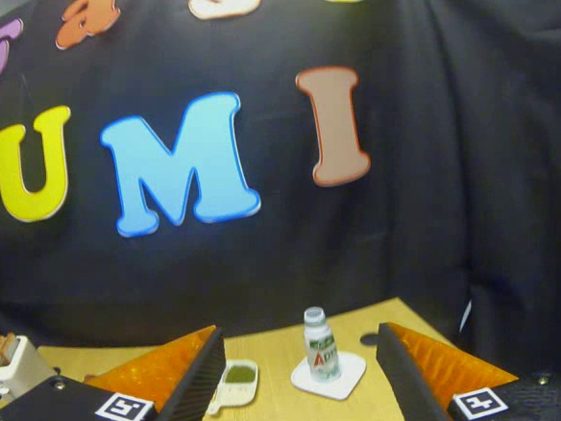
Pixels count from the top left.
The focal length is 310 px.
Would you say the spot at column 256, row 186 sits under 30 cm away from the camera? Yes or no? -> No.
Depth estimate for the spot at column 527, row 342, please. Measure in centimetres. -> 48.6
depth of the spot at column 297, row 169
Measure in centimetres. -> 65.3
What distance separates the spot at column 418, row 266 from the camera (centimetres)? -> 72.7
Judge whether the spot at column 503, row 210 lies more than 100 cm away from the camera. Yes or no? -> No.
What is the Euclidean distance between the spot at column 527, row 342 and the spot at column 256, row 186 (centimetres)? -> 77.6
